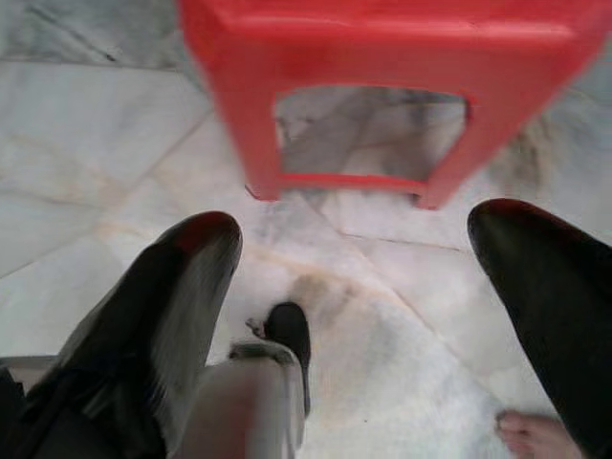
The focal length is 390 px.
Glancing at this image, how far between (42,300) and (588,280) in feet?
2.562

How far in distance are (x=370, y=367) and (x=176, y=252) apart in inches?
24.06

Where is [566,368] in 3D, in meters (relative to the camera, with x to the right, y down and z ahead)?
(0.047, 0.026, 0.070)

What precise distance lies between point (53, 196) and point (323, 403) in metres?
0.578

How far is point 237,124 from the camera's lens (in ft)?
1.072

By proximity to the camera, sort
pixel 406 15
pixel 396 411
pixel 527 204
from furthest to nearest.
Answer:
pixel 396 411, pixel 406 15, pixel 527 204

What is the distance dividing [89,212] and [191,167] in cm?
19.3

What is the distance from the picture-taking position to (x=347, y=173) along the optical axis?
64.9 centimetres

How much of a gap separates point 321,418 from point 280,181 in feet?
1.273

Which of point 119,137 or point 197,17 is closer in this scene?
point 197,17

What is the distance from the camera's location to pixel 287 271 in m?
0.644

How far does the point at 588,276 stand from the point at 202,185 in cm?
64.0

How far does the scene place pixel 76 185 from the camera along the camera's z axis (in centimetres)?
67.1

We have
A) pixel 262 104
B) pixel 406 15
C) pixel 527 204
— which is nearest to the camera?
pixel 527 204

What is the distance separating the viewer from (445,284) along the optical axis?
0.630 m

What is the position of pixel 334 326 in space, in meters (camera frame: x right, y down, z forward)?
(0.046, 0.164, 0.634)

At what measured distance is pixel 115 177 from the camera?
2.193 ft

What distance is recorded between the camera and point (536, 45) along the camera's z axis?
20.9cm

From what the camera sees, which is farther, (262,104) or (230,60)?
(262,104)

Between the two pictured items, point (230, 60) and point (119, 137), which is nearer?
point (230, 60)

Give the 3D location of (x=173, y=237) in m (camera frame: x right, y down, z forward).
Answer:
(-0.027, 0.002, 0.080)

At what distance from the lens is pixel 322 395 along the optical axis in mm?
627

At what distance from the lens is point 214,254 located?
8.6 cm
